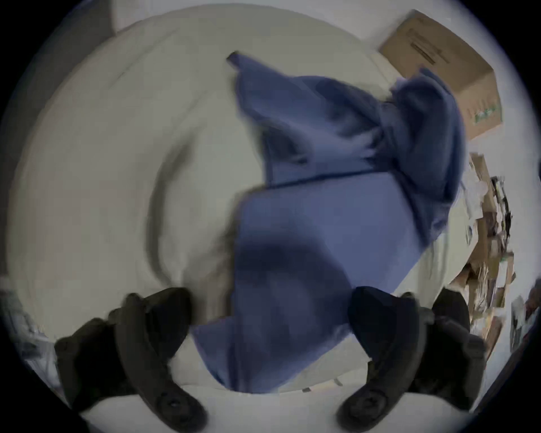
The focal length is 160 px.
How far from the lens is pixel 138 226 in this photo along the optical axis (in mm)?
85

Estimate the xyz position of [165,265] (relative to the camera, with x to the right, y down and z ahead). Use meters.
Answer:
(-0.069, 0.032, 0.088)

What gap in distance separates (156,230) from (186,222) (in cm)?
2.4

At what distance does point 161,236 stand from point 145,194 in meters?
0.032

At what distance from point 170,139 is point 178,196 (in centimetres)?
4.4

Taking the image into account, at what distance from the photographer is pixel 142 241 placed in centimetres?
8.5

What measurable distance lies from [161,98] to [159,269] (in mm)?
138

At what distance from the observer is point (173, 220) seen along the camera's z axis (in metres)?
0.091

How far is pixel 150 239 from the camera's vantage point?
0.087 metres

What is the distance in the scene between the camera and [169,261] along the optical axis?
8.9 cm

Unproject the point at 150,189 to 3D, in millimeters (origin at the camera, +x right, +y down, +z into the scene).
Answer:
(-82, -19, 89)

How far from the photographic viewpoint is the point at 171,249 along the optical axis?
0.295 ft

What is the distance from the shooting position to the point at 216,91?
0.340 feet

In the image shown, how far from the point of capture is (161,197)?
91 mm

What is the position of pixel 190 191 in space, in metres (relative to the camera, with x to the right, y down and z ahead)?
(-0.052, -0.016, 0.094)

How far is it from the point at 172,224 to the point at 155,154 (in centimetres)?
5.3

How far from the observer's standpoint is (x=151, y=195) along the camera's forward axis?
89 millimetres
